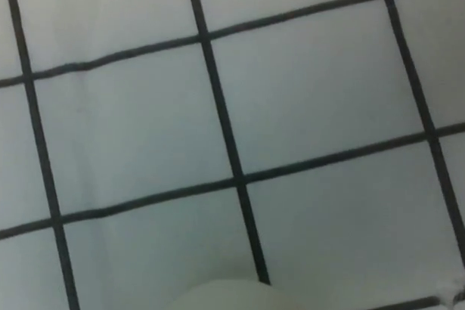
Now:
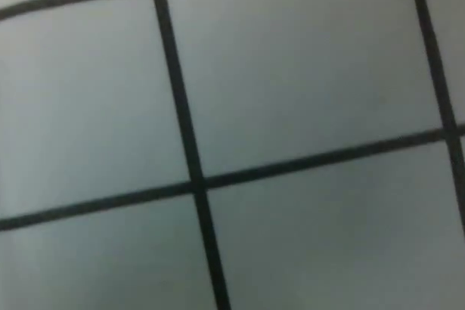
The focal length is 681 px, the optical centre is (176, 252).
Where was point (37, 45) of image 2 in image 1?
[120, 85]
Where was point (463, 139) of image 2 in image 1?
[441, 139]
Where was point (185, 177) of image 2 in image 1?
[229, 174]
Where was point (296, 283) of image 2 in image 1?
[317, 252]
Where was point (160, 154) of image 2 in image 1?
[210, 158]
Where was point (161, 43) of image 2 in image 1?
[210, 79]
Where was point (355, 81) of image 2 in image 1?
[357, 100]
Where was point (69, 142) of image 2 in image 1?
[144, 152]
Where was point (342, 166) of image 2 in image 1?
[349, 163]
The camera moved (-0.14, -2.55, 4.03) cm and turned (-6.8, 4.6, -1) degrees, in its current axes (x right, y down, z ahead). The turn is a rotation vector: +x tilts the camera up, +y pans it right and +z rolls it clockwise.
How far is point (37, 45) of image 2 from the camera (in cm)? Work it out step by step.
Match in image 1: (120, 85)
Lens distortion: small
With the camera's turn undone = (120, 85) rotated by (6.8, -4.6, 1) degrees = (65, -7)
Disparity in y = -7 - 45 = -52 px
Pixels from centre = -7 - 252 = -259 px
Depth = (focal length * move down - pixels from centre * move ahead) / disparity = (681 * (-2.55) - (-259) * 4.03) / (-52) = (-1736.55 - (-1043.77)) / (-52) = -692.78 / (-52) = 13.3 cm
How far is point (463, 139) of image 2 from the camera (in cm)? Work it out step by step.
Match in image 1: (441, 139)
Lens distortion: small
With the camera's turn undone = (441, 139) rotated by (6.8, -4.6, 1) degrees = (388, 62)
Disparity in y = 62 - 139 = -77 px
Pixels from centre = 62 - 252 = -190 px
Depth = (focal length * move down - pixels from centre * move ahead) / disparity = (681 * (-2.55) - (-190) * 4.03) / (-77) = (-1736.55 - (-765.7)) / (-77) = -970.85 / (-77) = 12.6 cm
